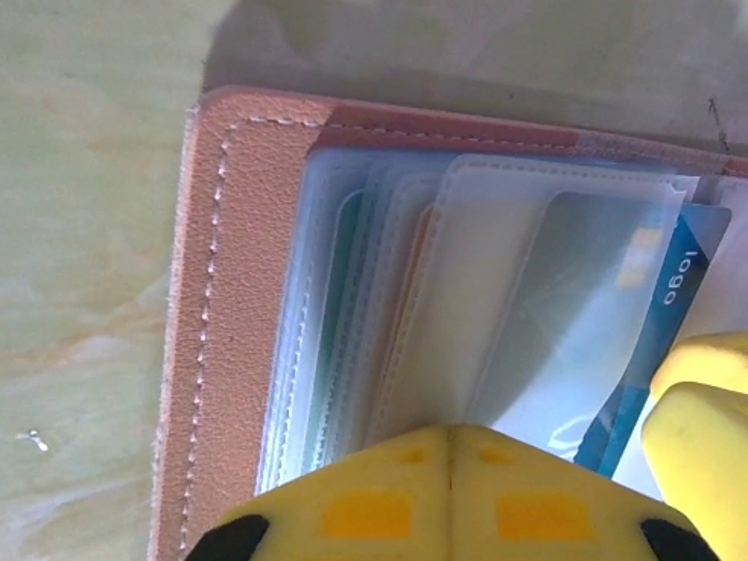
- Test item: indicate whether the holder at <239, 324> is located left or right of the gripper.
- Left.
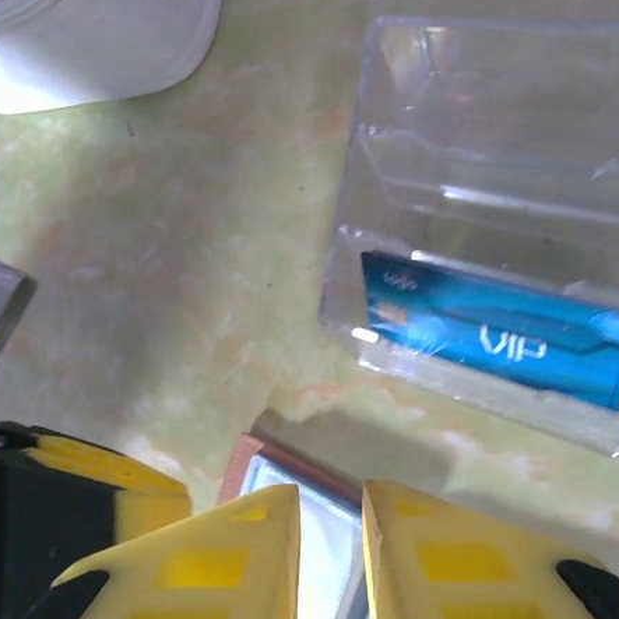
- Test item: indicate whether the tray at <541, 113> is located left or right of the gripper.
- Right.
